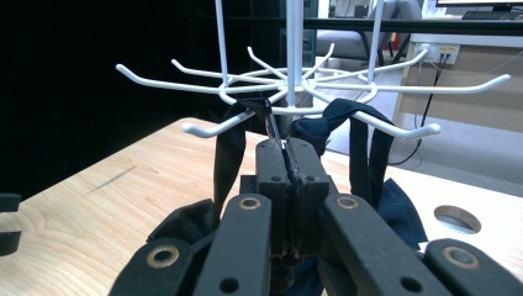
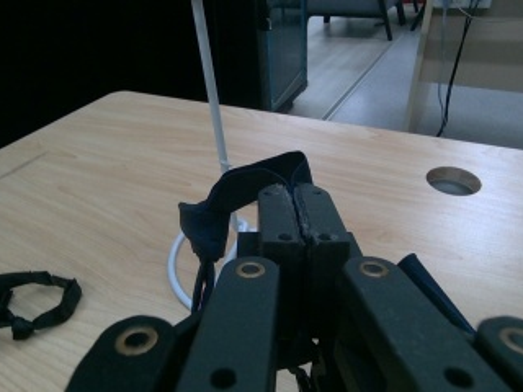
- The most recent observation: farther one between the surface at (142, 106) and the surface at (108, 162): surface at (142, 106)
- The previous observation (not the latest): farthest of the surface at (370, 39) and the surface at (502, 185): surface at (370, 39)
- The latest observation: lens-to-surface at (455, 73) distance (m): 1.28
